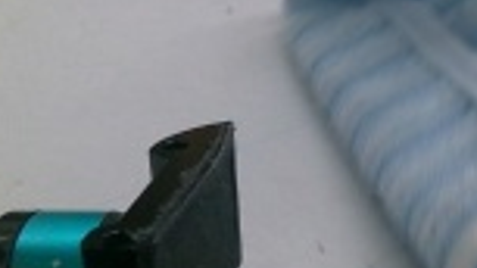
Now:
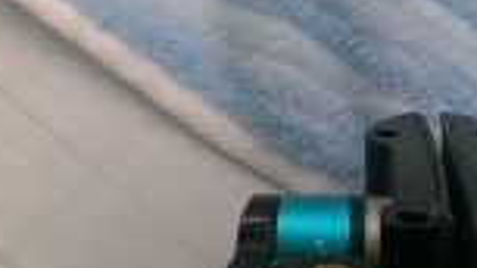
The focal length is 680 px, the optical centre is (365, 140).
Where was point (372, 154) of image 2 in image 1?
on the gripper
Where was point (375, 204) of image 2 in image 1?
on the gripper
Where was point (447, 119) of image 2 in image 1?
on the gripper
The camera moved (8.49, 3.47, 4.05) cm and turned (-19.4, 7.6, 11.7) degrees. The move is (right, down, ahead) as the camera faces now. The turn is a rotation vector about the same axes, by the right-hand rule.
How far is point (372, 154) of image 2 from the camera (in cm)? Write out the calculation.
In image 1: it moves with the camera, so can't triangulate
Depth ~ 9.4 cm
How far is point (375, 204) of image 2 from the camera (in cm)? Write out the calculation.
In image 1: it moves with the camera, so can't triangulate
Depth ~ 8.5 cm
